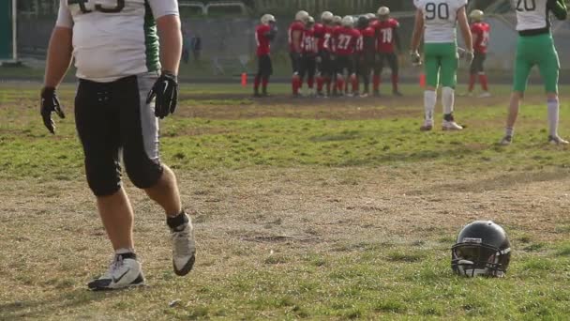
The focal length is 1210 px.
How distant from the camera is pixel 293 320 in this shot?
19.5ft

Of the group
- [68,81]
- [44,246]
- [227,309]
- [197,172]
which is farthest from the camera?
[68,81]

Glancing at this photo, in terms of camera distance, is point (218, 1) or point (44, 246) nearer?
point (44, 246)

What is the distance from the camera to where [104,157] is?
6.71 m

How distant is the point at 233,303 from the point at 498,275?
1.59 m

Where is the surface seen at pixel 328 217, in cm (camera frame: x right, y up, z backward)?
(35, -45, -963)

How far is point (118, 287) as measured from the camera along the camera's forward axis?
22.0ft

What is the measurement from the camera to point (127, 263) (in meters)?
6.79

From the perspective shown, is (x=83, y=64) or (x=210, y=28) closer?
(x=83, y=64)

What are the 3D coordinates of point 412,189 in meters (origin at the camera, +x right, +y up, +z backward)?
(1.19, -0.27, -11.27)

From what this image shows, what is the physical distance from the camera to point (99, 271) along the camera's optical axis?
23.9ft

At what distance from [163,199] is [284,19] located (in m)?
41.0

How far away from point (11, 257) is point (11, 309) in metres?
1.52

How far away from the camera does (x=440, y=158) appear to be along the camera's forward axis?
13.9 m

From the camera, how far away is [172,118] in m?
20.0

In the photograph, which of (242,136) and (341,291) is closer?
(341,291)

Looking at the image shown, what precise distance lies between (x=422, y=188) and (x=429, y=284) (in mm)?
4682

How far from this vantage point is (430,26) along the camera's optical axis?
16.7 m

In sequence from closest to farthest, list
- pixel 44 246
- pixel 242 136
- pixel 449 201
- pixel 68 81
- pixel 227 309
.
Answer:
pixel 227 309 → pixel 44 246 → pixel 449 201 → pixel 242 136 → pixel 68 81

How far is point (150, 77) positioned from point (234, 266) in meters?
1.49

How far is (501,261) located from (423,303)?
2.68 feet

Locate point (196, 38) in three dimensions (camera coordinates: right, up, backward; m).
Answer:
(-3.33, 4.60, -45.34)

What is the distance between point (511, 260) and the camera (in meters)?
7.53
